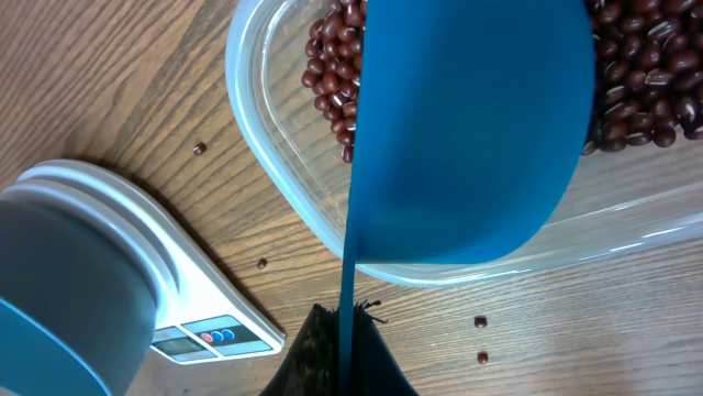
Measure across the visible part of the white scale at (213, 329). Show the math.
Actual size ≈ 21.6 cm
Opposite edges: (46, 161), (235, 358)
Size in the image = √((235 − 46)² + (358 − 161)²) = 273 px
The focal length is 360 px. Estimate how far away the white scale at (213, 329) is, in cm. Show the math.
Depth = focal length × actual size ÷ size in the image = 360 × 21.6 ÷ 273 = 28.5 cm
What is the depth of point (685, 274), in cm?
17.9
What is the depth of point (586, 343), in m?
0.222
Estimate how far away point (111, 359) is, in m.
0.199
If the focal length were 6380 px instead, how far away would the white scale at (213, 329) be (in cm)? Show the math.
Depth = focal length × actual size ÷ size in the image = 6380 × 21.6 ÷ 273 = 504.8 cm
